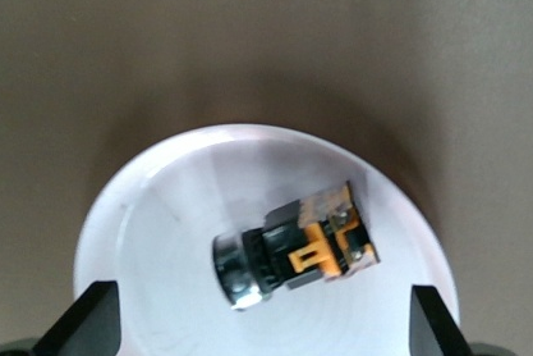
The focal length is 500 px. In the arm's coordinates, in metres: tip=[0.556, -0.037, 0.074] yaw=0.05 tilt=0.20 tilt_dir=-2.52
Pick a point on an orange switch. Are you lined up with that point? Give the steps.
Orange switch: pixel (298, 256)
Where the gripper would land: (292, 237)
Offset right in the image ≈ 0.003 m
Offset up in the image ≈ -0.007 m
Image right, in the arm's axes = (cos(yaw), sin(yaw)) = (cos(0.05), sin(0.05)) = (0.999, 0.050)
Image up, in the arm's axes = (-sin(yaw), cos(yaw)) = (-0.050, 0.999)
Move = offset right × image right + offset up × image up = 0.003 × (0.999, 0.050) + (-0.007) × (-0.050, 0.999) = (0.003, -0.007) m
New position = tip + move = (0.556, -0.037) + (0.003, -0.007) = (0.559, -0.044) m
Distance to move = √(0.003² + (-0.007)²) = 0.008 m
Lined up (within 0.02 m)? 0.008 < 0.02, so yes
